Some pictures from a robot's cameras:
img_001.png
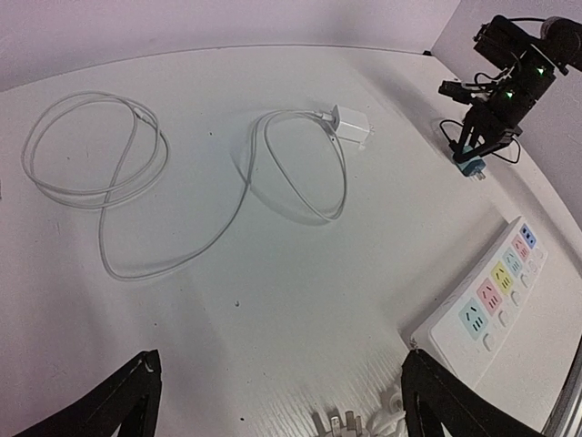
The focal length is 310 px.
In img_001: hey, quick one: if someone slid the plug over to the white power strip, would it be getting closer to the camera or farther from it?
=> closer
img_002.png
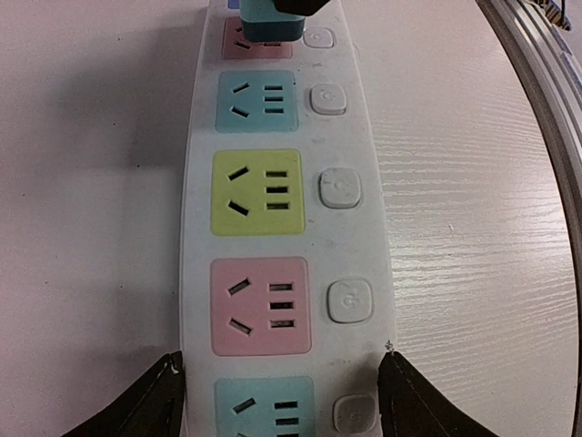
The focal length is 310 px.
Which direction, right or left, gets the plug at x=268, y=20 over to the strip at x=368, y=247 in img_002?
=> right
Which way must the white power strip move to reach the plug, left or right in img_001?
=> left
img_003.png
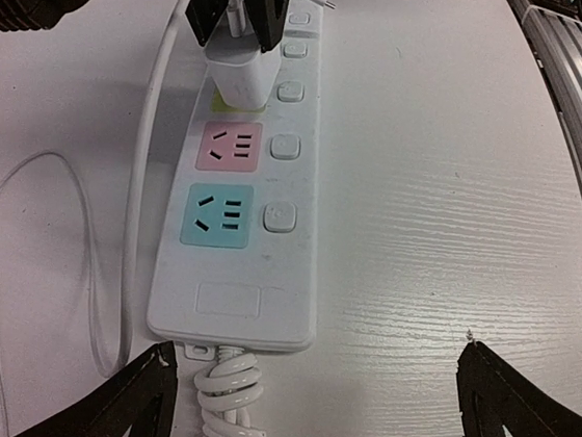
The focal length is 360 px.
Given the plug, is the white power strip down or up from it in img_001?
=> down
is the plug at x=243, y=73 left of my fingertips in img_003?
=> yes
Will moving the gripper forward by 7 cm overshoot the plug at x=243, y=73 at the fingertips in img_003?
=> no
